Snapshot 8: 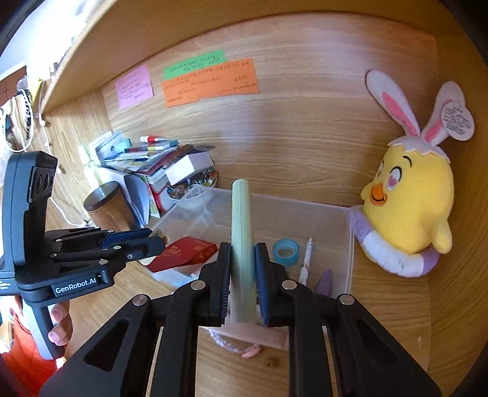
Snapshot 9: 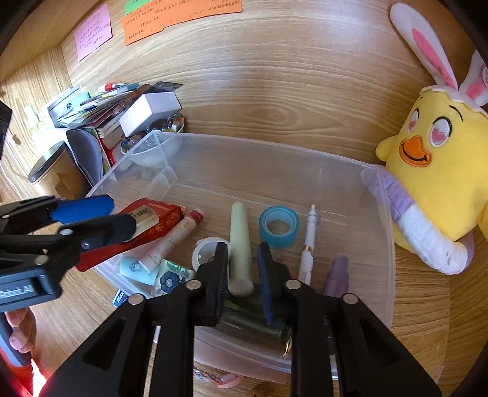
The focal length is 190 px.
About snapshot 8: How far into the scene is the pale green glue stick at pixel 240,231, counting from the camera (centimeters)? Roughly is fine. approx. 12cm
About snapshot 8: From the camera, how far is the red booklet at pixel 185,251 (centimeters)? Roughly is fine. approx. 24cm
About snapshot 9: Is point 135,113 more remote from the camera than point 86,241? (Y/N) Y
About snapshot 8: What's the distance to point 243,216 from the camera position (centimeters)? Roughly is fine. approx. 13cm
